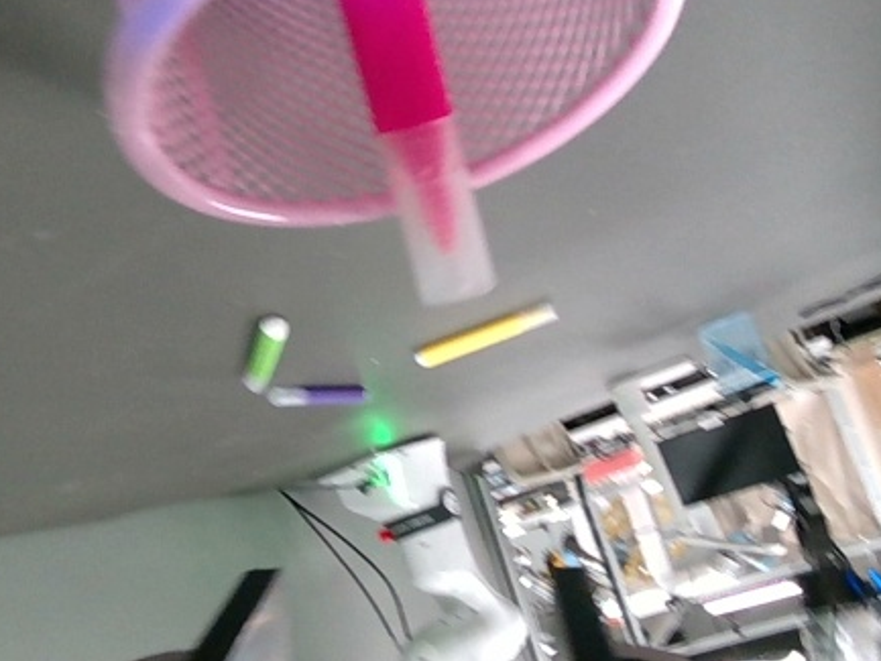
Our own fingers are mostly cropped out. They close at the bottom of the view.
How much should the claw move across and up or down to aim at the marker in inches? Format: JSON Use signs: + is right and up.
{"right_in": -0.1, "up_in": 4.6}

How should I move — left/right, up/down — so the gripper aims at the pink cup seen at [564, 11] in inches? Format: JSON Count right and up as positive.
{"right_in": 1.1, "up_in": 5.0}

